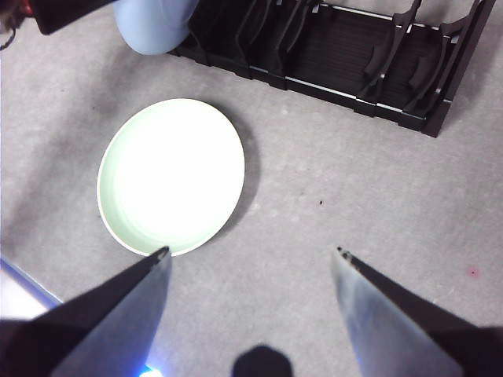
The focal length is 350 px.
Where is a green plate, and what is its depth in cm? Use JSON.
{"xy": [170, 176], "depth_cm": 45.7}
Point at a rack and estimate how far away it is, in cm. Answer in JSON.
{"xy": [346, 63], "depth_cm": 41.8}
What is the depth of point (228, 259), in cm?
41.3
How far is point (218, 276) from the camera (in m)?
0.411
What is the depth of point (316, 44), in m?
0.435
